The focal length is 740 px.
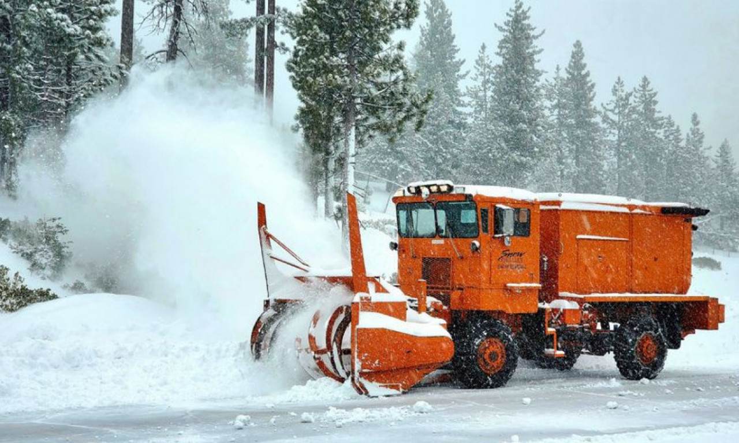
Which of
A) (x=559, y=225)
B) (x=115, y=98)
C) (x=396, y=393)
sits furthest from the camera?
(x=115, y=98)

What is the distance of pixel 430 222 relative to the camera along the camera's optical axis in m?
12.5

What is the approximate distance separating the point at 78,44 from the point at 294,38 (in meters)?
7.19

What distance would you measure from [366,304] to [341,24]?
45.7 ft

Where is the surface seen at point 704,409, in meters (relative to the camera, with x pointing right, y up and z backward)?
(4.56, -2.56, -10.13)

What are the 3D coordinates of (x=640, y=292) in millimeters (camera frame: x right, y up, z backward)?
(5146, -1354, -14109)

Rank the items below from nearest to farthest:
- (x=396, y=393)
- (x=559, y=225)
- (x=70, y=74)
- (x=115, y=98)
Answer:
(x=396, y=393) → (x=559, y=225) → (x=115, y=98) → (x=70, y=74)

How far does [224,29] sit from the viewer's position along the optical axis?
27.8 metres

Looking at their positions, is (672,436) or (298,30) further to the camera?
(298,30)

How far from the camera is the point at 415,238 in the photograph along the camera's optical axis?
503 inches

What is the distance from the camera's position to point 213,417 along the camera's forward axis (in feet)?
29.3

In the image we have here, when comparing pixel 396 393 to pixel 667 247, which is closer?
pixel 396 393

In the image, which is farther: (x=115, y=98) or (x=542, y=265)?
(x=115, y=98)

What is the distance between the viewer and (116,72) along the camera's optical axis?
2431cm

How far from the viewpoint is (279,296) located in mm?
12172

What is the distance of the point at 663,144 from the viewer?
76.3 metres

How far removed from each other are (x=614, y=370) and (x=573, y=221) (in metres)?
4.27

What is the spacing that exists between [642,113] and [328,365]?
72.8m

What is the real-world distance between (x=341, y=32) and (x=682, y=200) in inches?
2322

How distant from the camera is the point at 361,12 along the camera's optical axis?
862 inches

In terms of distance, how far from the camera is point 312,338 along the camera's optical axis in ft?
35.6

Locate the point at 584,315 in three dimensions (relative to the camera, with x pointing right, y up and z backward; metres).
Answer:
(3.78, -1.65, -13.07)

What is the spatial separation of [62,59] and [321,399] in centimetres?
1977
